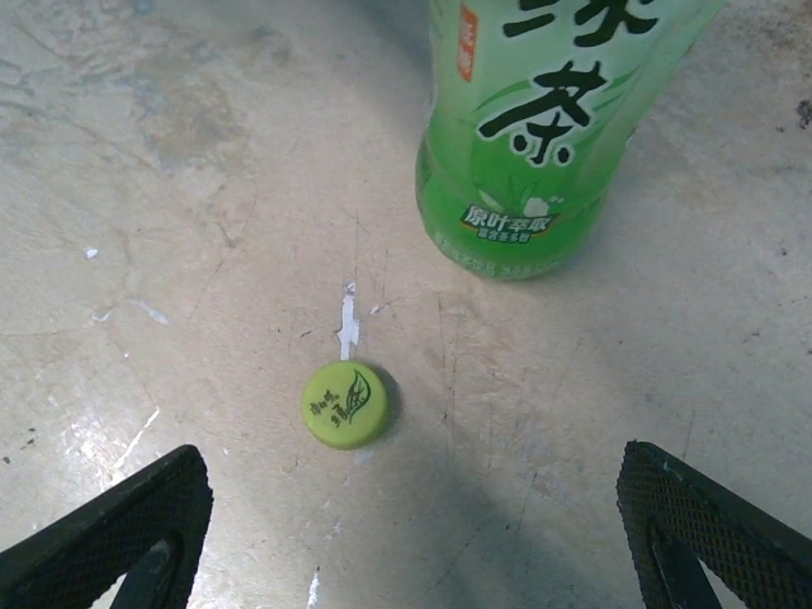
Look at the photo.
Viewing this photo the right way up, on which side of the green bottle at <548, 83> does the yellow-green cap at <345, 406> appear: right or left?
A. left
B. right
A. left

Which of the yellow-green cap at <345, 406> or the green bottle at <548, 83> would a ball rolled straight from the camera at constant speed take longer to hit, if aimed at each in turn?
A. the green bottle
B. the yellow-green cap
B. the yellow-green cap

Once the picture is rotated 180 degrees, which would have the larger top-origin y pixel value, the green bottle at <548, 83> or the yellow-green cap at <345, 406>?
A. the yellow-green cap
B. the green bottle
B. the green bottle

